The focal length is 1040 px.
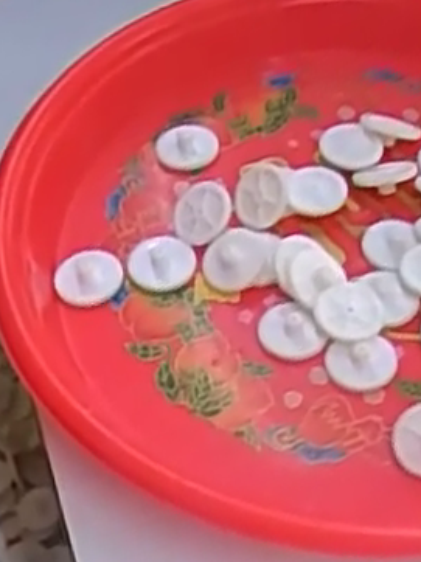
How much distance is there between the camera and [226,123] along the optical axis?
39.5cm

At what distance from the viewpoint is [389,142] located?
0.377m

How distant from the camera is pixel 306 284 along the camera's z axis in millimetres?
333

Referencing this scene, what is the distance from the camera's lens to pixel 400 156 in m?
0.372

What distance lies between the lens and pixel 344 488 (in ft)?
0.967

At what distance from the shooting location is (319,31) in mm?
400

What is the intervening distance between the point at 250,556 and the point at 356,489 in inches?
1.50

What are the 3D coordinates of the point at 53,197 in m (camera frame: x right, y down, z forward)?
(-0.052, -0.028, 0.361)

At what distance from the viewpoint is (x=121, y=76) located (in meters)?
0.393

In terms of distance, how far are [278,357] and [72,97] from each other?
0.410 feet

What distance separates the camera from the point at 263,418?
313 millimetres

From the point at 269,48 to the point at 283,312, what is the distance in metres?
0.123

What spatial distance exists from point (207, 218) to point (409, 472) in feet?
0.364

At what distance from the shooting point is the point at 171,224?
1.188 feet

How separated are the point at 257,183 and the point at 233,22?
8.0cm

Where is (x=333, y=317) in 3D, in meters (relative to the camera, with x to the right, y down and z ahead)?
(0.039, 0.012, 0.328)

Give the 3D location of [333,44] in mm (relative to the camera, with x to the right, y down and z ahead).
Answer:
(47, -89, 399)

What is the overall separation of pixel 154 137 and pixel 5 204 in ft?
0.238

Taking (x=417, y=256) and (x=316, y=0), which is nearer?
(x=417, y=256)
